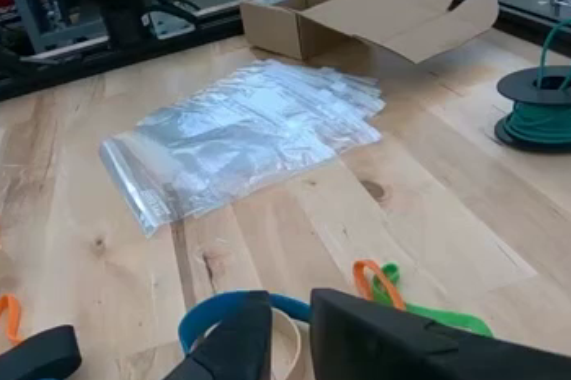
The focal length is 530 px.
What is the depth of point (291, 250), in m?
0.314
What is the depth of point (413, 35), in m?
0.473
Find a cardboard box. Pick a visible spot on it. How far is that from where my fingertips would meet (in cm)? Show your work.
Where the fingertips would meet: at (291, 308), depth ≈ 10.9 cm
Cardboard box: at (322, 12), depth ≈ 52.4 cm
Forward = object depth − fingertip depth = 52.4 − 10.9 = 41.5 cm
Right of the fingertips ≈ 7.1 cm
Down from the fingertips ≈ -22.4 cm
Straight-line distance = √(forward² + right² + down²) = √(41.5² + 7.1² + (-22.4)²) = 47.7 cm
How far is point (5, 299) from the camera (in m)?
0.328
